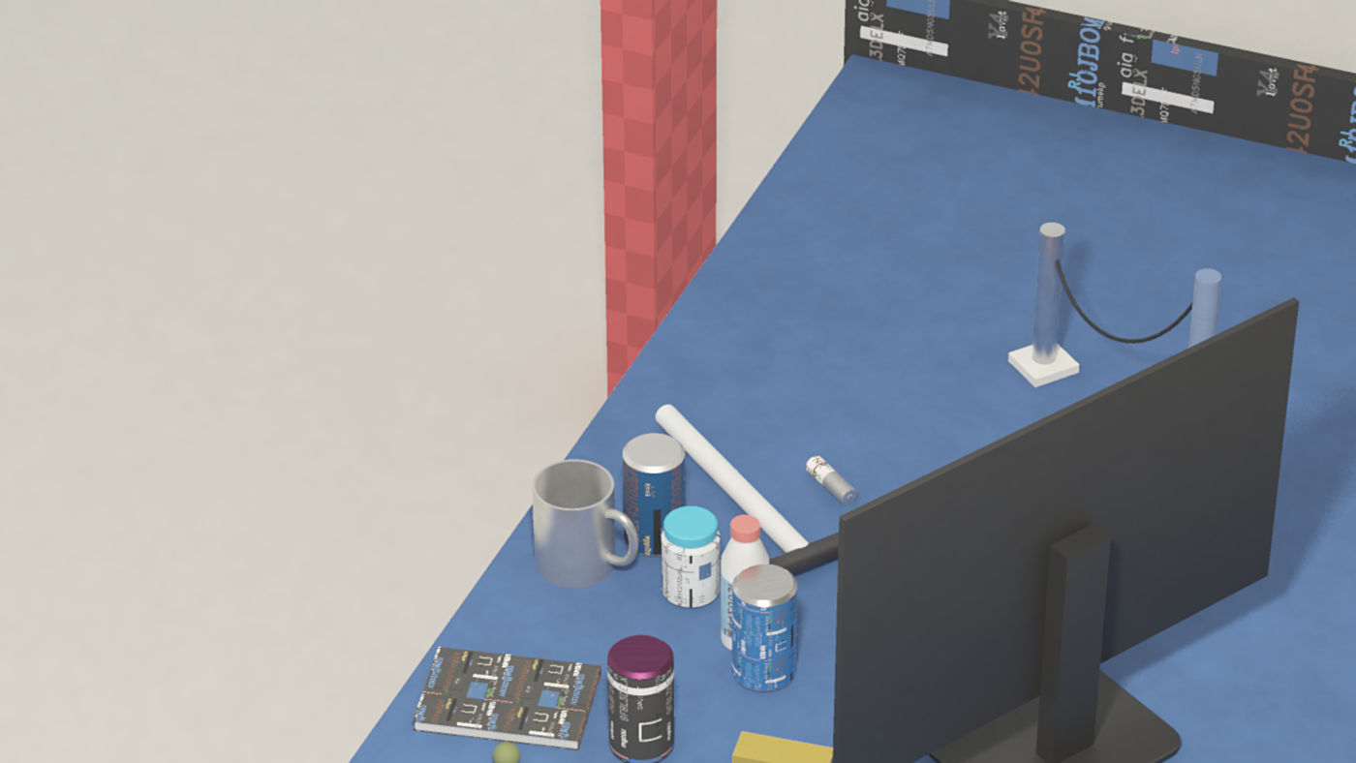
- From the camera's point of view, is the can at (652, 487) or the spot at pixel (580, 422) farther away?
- the spot at pixel (580, 422)
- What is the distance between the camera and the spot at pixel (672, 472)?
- 4.08 m
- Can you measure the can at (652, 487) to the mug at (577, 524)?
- 0.09 m
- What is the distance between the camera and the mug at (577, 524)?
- 4.05 m
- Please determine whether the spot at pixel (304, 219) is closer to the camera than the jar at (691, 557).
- no
